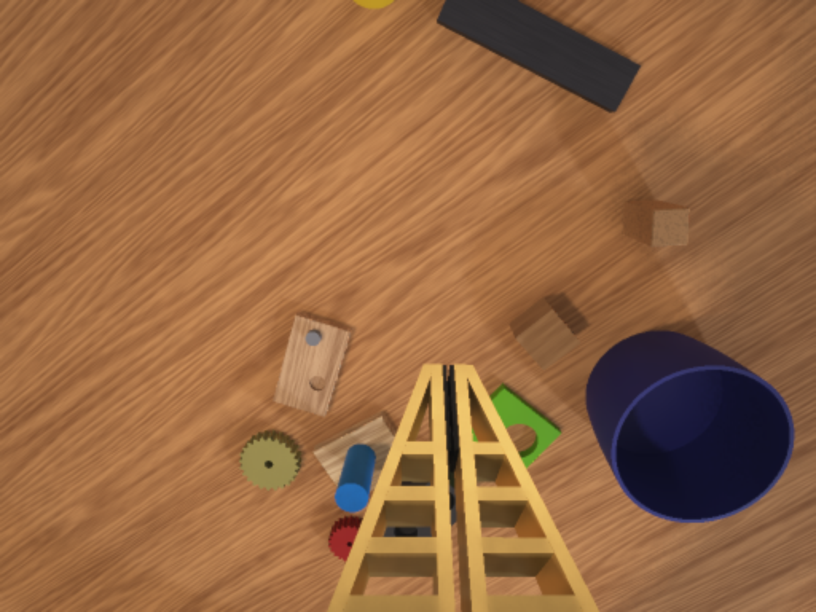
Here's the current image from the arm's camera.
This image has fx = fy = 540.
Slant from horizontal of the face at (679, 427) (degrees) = 0
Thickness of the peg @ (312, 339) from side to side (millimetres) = 12
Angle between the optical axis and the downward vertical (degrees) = 16
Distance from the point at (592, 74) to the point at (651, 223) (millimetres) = 113
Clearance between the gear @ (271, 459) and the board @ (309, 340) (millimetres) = 32
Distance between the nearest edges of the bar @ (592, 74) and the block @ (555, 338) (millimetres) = 145
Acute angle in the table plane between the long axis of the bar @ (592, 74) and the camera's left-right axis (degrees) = 25
